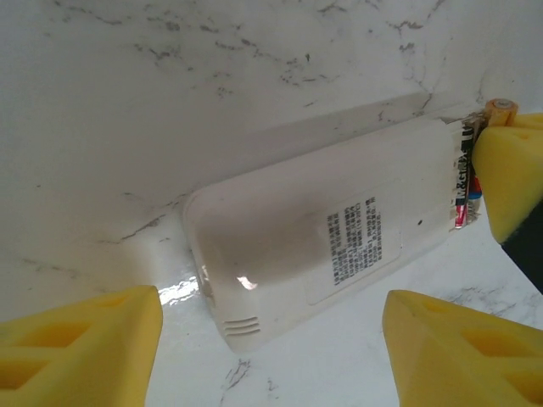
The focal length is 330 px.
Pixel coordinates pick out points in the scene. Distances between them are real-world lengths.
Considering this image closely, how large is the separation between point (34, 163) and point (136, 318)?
0.142 feet

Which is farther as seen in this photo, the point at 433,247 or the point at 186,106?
the point at 433,247

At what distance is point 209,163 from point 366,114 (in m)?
0.06

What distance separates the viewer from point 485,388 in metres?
0.05

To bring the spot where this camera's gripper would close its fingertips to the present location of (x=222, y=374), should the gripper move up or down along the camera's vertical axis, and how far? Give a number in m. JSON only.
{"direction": "down", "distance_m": 0.034}

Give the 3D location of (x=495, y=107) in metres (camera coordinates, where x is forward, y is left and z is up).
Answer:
(0.121, -0.083, 0.035)

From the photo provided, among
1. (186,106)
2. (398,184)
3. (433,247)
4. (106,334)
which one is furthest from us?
(433,247)

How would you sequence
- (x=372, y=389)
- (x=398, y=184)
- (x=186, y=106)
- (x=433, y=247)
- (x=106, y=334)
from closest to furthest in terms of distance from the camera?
(x=106, y=334), (x=186, y=106), (x=398, y=184), (x=433, y=247), (x=372, y=389)

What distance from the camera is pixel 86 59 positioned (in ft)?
0.24

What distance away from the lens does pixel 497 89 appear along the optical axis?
144 mm

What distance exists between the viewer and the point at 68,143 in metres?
0.08

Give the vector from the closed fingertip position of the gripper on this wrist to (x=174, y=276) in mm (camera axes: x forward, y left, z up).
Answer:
(6, 30, 7)

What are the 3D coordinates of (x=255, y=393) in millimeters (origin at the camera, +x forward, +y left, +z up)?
(133, 6, -77)

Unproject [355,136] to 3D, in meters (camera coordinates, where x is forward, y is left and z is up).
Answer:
(0.116, -0.030, 0.023)

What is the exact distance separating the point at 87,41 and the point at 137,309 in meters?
0.06

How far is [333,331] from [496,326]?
82 mm

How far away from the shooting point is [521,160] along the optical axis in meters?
0.10

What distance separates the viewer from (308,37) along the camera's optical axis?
97mm

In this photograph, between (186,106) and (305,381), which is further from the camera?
(305,381)

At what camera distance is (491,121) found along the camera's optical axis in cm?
12.2

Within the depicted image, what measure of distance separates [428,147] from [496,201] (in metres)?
0.03

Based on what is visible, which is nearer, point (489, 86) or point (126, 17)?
point (126, 17)

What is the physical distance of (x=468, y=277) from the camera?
0.18 metres

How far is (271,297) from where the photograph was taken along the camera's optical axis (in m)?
0.10

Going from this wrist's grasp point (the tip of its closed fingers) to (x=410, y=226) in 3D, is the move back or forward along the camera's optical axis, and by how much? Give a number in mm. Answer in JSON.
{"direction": "forward", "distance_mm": 22}

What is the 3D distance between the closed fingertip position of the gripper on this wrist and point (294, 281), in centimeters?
1.0

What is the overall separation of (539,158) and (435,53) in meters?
0.05
